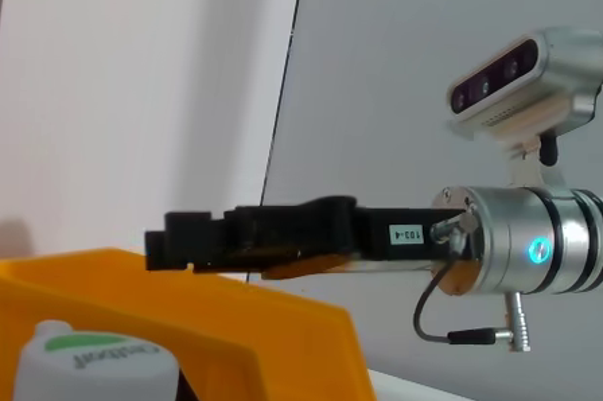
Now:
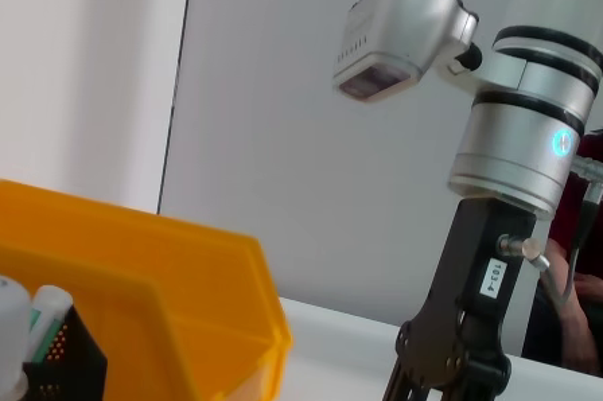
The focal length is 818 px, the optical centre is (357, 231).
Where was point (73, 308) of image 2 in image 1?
[180, 370]
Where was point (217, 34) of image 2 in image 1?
[311, 111]
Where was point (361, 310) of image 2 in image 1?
[443, 383]
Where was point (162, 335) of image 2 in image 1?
out of view
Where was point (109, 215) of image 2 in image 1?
[210, 283]
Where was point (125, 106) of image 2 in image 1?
[223, 179]
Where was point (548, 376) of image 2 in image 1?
out of view
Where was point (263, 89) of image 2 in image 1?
[352, 163]
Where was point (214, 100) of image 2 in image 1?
[306, 173]
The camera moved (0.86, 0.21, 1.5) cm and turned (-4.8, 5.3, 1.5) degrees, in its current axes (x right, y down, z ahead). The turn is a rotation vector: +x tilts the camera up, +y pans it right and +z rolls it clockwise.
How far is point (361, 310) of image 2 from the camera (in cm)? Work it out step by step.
Same point in image 1: (443, 383)
Lens distortion: small
Corrected for the turn = (443, 383) rotated by (4.8, -5.3, -1.5) degrees = (369, 311)
Disparity in x = 369 - 361 = 8 px, too small to triangulate
Depth by eye: about 86.0 cm
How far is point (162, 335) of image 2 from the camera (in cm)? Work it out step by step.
Same point in image 1: out of view, so can't triangulate
Depth by eye: about 37.9 cm
